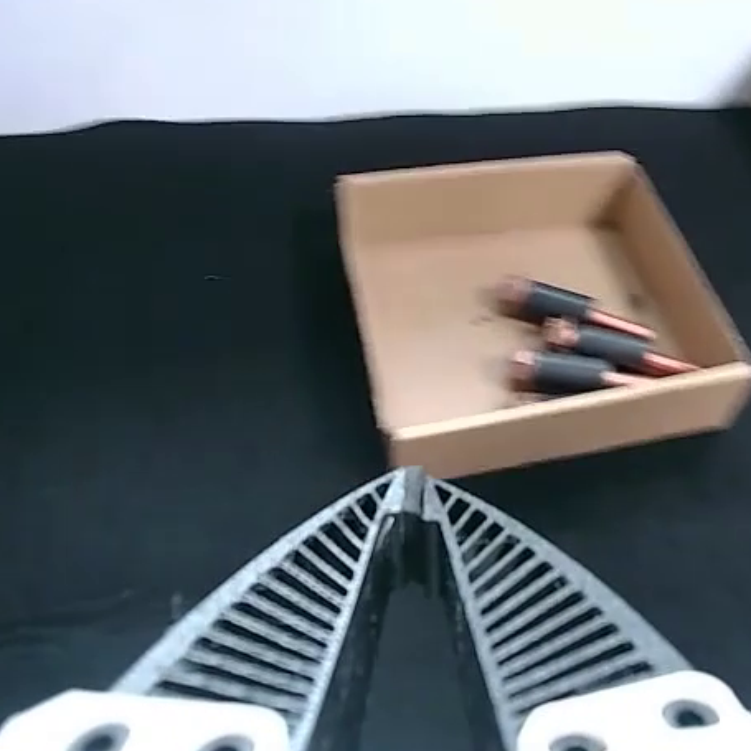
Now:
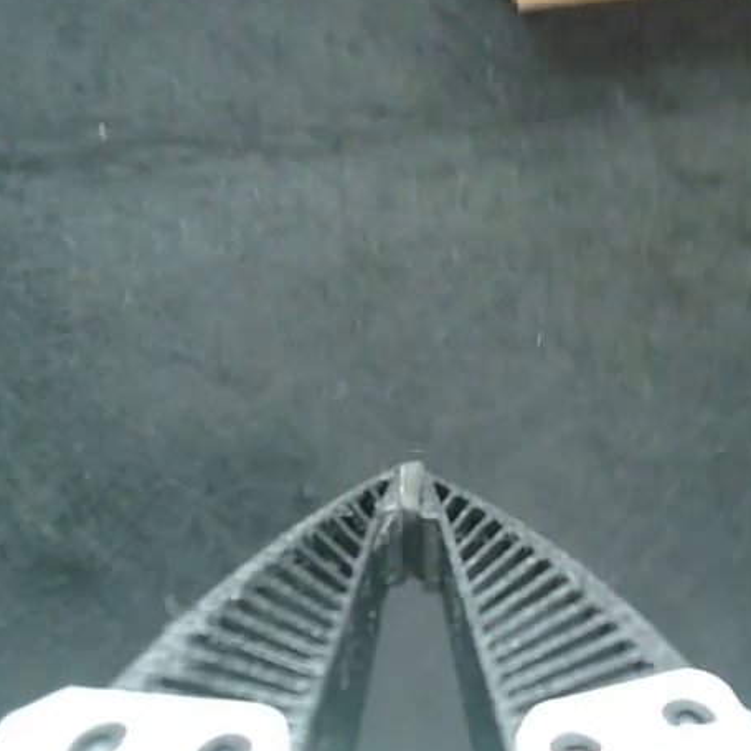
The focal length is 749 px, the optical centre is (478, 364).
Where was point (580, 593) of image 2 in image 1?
on the gripper
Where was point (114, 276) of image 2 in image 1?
hidden
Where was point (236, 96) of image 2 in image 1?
[189, 572]
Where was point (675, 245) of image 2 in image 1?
hidden
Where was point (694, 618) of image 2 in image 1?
out of view
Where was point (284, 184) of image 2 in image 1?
hidden
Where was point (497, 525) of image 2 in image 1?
on the gripper
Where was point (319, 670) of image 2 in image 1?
on the gripper
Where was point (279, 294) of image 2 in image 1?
hidden
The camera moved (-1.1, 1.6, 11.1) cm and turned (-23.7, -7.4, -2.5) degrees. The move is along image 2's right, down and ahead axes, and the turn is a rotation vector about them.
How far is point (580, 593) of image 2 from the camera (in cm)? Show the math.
Same point in image 1: it moves with the camera, so can't triangulate
Depth ≈ 9.7 cm
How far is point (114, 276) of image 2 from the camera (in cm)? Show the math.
Same point in image 1: hidden, so can't triangulate
Depth ≈ 16.2 cm
